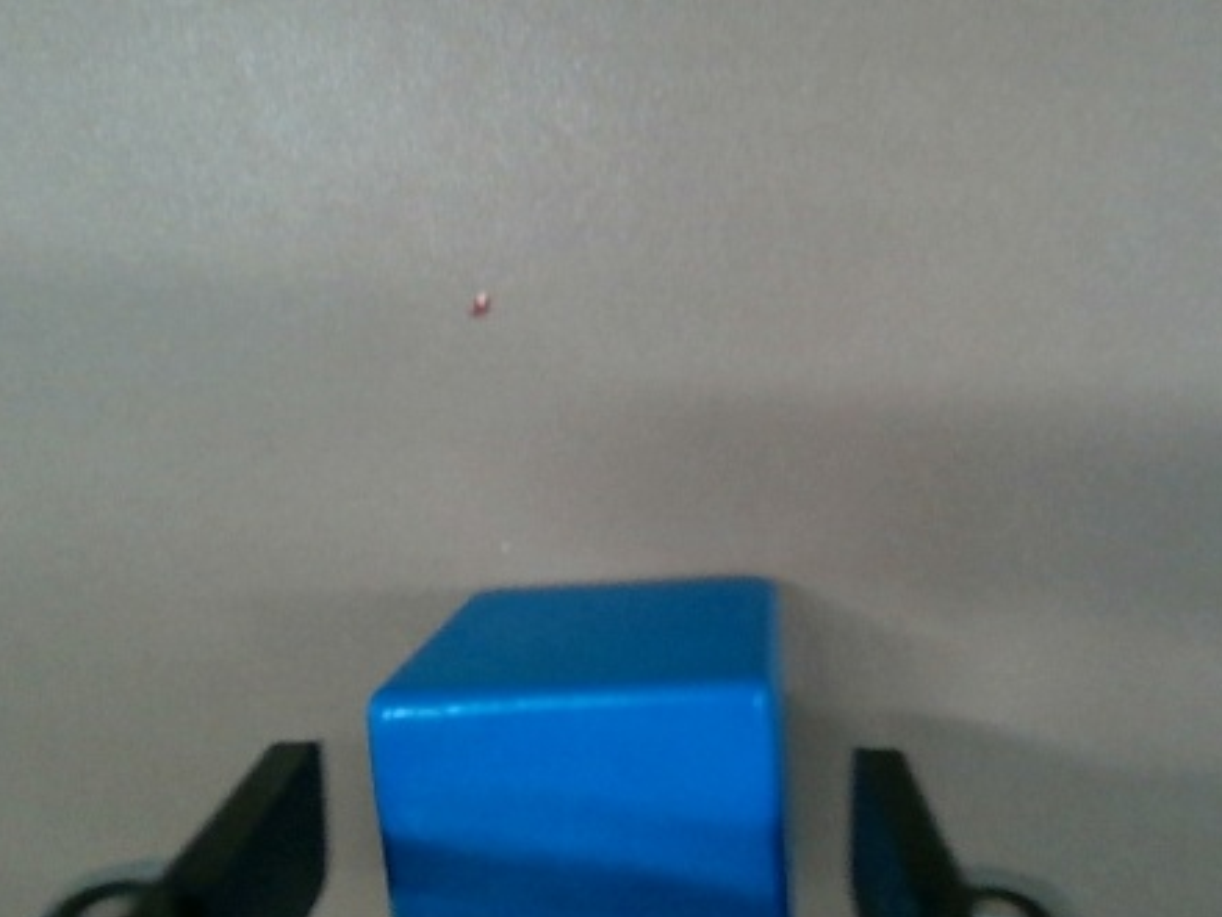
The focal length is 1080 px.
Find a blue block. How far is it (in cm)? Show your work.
Pixel: (580, 749)
Edges: (384, 831), (783, 816)
Span in the image = √((783 - 384)² + (831 - 816)²) = 399 px
Physical span ≈ 4.8 cm
Distance from the camera = focal length · physical span / span in the image = 1080 · 4.8 / 399 = 13.0 cm
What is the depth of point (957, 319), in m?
0.164
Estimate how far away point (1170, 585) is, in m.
0.166
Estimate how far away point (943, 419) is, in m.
0.166
